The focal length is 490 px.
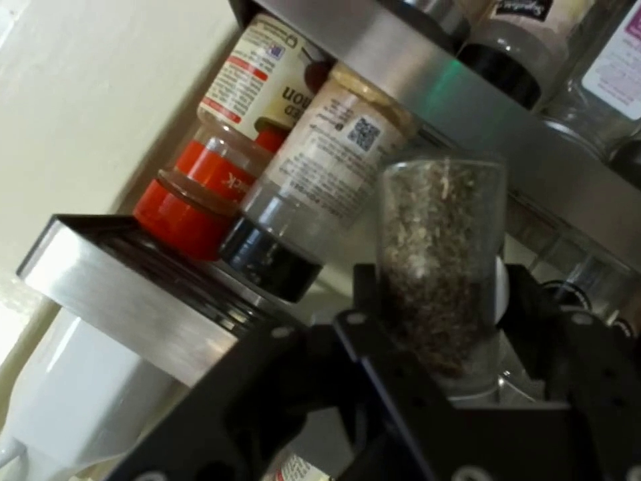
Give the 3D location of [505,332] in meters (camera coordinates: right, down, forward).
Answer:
(0.061, 0.030, 0.157)

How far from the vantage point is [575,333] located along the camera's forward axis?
113 mm

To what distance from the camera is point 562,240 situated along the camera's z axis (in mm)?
232

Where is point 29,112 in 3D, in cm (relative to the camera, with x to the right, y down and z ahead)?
(-13.8, -6.1, 24.2)

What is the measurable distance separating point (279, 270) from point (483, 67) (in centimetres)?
12.9

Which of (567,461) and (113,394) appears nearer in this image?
(567,461)

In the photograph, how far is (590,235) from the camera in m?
0.176

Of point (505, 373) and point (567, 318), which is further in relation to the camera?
point (505, 373)

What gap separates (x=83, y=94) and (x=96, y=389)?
0.137 metres

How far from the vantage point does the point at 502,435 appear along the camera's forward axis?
0.086 m

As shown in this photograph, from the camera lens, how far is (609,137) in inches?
8.37

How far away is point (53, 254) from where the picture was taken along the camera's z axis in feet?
0.583

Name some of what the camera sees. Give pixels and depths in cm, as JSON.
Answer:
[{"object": "silvery metal shelves", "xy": [584, 191], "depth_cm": 17.5}]

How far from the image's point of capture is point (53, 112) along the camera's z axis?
0.794ft

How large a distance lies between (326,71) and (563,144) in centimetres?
10.0

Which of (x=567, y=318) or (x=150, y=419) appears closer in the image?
(x=567, y=318)

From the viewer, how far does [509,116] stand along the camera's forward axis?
0.174 metres

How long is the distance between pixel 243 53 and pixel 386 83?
7.1 cm
